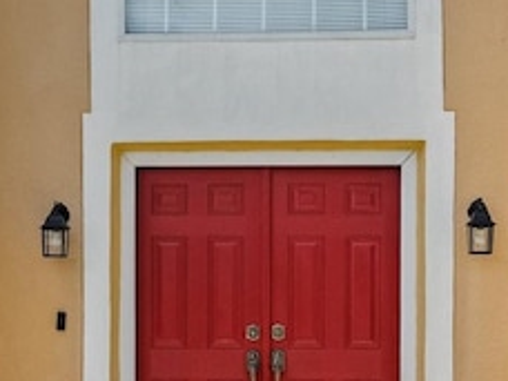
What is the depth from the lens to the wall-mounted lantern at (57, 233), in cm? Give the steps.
Edge pixels: (55, 202), (55, 259)
True size across the line of sight ≈ 34.2 cm
Apparent size = 259 − 202 = 57 px
Focal length ≈ 1030 px
Distance from the camera = focal length × true size / apparent size = 1030 × 34.2 / 57 = 618.0 cm
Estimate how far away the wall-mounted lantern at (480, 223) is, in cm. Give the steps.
Edge pixels: (480, 197), (480, 255)
True size across the line of sight ≈ 33.9 cm
Apparent size = 255 − 197 = 58 px
Distance from the camera = focal length × true size / apparent size = 1030 × 33.9 / 58 = 602.0 cm
